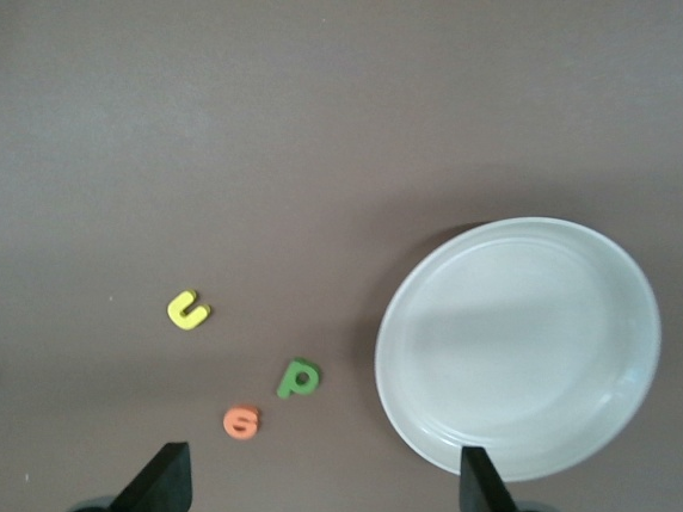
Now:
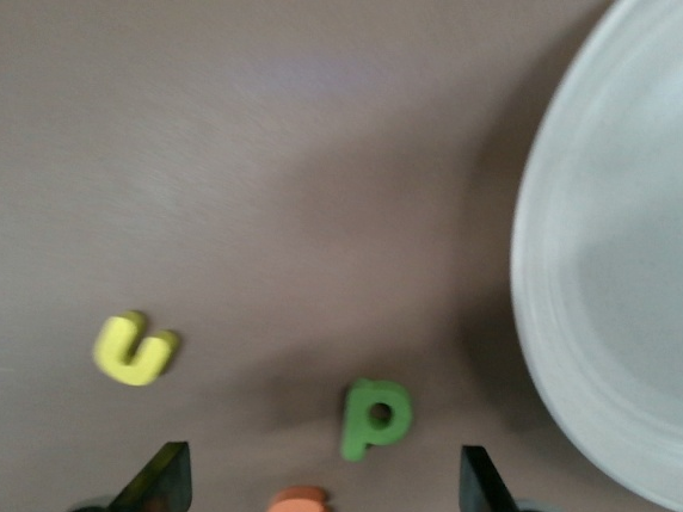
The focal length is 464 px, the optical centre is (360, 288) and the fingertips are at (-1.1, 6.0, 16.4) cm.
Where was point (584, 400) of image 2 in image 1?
[396, 396]
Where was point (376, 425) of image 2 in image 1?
[299, 383]
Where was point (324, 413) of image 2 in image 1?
[274, 369]
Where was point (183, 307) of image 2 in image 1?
[219, 295]
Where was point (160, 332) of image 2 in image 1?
[204, 304]
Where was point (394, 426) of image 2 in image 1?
[308, 385]
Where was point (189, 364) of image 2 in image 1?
[213, 324]
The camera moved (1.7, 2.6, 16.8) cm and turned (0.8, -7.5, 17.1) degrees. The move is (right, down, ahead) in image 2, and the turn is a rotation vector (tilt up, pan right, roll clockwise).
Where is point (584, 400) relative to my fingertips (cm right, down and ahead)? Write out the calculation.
Match in image 1: (396, 396)
Lens distortion: small
With the camera's turn undone = (396, 396) rotated by (-0.8, 7.5, -17.1) degrees = (490, 380)
Shift in x = 490 - 584 = -94 px
Pixels from centre = 490 - 360 = 130 px
Depth = (focal length * move right - pixels from centre * move ahead) / shift = (464 * 1.7 - 130 * 16.8) / (-94) = (788.8 - 2184) / (-94) = -1395.2 / (-94) = 14.8 cm
Right of the camera = (x - centre x) * depth / focal length = (584 - 360) * 14.8 / 464 = 7.1 cm
Down from the camera = (y - centre y) * depth / focal length = (400 - 288) * 14.8 / 464 = 3.6 cm
From the fingertips = (right, down, depth) - fingertips = (7.1, 3.6, 14.8) - (-1.1, 6.0, 16.4) = (8.2, -2.4, -1.6) cm
Between the fingers? no
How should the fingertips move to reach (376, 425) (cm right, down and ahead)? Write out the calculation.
Match in image 1: (299, 383)
Lens distortion: small
With the camera's turn undone = (299, 383) rotated by (-0.8, 7.5, -17.1) degrees = (391, 394)
Shift in y = 394 - 425 = -31 px
Pixels from centre = 394 - 288 = 106 px
Depth = (focal length * move down - pixels from centre * move ahead) / shift = (464 * 2.6 - 106 * 16.8) / (-31) = (1206.4 - 1780.8) / (-31) = -574.4 / (-31) = 18.5 cm
Right of the camera = (x - centre x) * depth / focal length = (376 - 360) * 18.5 / 464 = 0.6 cm
Down from the camera = (y - centre y) * depth / focal length = (425 - 288) * 18.5 / 464 = 5.5 cm
From the fingertips = (right, down, depth) - fingertips = (0.6, 5.5, 18.5) - (-1.1, 6.0, 16.4) = (1.7, -0.5, 2.1) cm
Between the fingers? no
